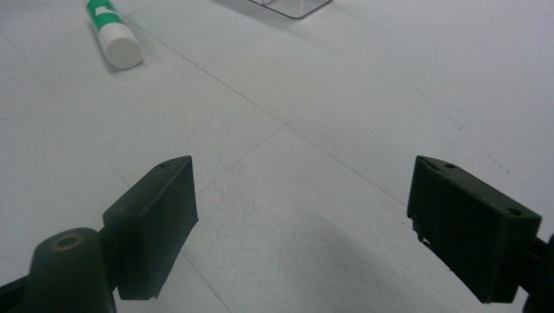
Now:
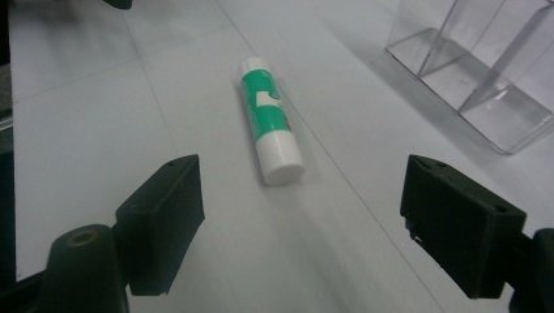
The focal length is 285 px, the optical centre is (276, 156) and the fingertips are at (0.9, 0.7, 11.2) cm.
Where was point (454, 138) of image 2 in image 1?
[262, 20]
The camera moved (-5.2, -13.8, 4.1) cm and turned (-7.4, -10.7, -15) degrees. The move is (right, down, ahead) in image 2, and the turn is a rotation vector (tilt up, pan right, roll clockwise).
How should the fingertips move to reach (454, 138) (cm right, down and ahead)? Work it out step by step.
In image 1: (262, 20)
Lens distortion: small
With the camera's turn undone = (262, 20) rotated by (7.4, 10.7, 15) degrees = (360, -23)
Disparity in y = -23 - 138 = -161 px
Pixels from centre = -23 - 156 = -179 px
Depth = (focal length * move down - pixels from centre * move ahead) / disparity = (285 * (-13.8) - (-179) * 4.1) / (-161) = (-3933 - (-733.9)) / (-161) = -3199.1 / (-161) = 19.9 cm
Right of the camera = (x - centre x) * depth / focal length = (454 - 276) * 19.9 / 285 = 12.4 cm
Down from the camera = (y - centre y) * depth / focal length = (138 - 156) * 19.9 / 285 = -1.3 cm
From the fingertips = (right, down, depth) - fingertips = (12.4, -1.3, 19.9) - (0.9, 0.7, 11.2) = (11.5, -2.0, 8.7) cm
Between the fingers? no
